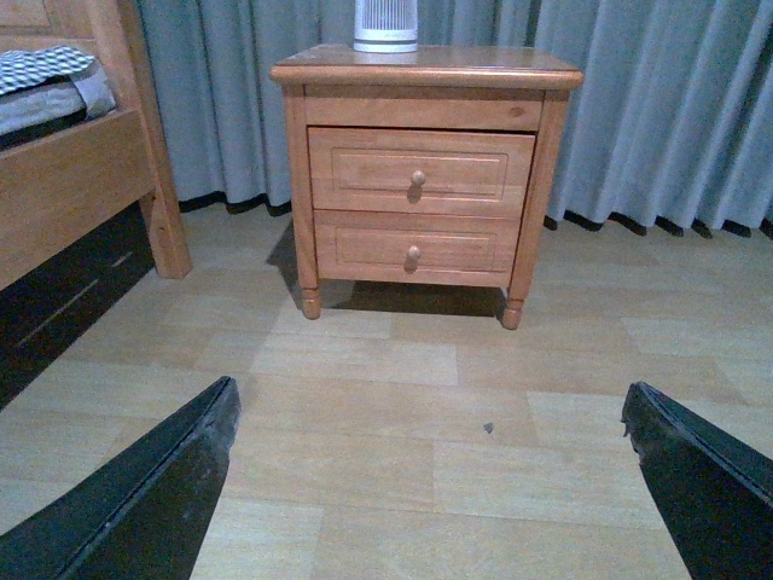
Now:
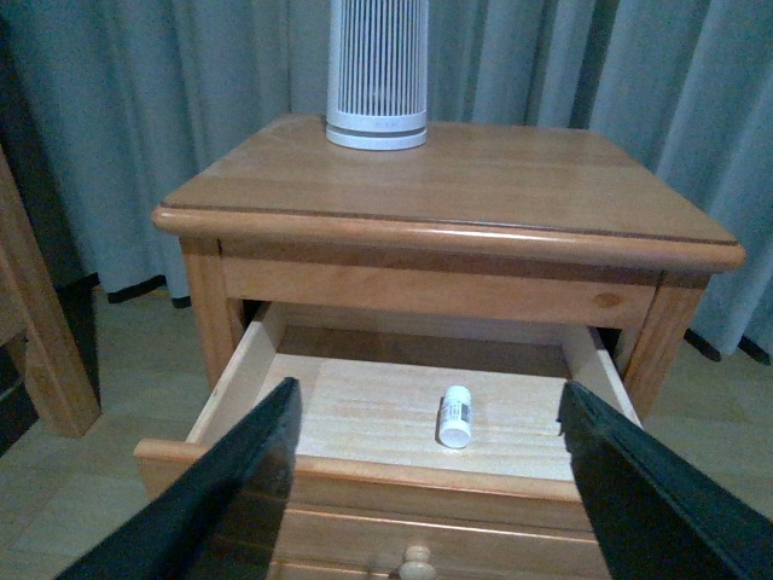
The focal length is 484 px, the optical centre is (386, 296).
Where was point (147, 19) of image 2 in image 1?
out of view
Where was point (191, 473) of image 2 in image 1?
on the gripper
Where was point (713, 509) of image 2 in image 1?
on the gripper
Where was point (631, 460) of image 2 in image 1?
on the gripper
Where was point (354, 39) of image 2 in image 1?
out of view
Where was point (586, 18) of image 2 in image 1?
out of view
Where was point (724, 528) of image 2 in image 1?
on the gripper
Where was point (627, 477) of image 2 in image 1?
on the gripper
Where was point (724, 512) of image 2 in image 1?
on the gripper
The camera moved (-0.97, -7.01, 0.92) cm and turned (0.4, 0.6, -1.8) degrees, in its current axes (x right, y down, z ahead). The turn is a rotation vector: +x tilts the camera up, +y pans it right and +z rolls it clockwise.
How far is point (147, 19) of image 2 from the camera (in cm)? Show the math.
Same point in image 1: out of view, so can't triangulate
Depth ≈ 82.6 cm
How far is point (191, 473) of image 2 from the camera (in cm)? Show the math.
Same point in image 1: it moves with the camera, so can't triangulate
Depth ≈ 7.2 cm
